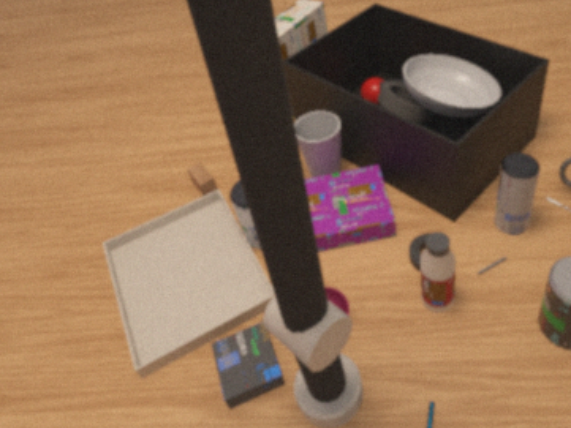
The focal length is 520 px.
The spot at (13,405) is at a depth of 30.9 inches.
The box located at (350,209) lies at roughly 32.8 inches from the camera.
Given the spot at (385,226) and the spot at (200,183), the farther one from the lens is the spot at (200,183).
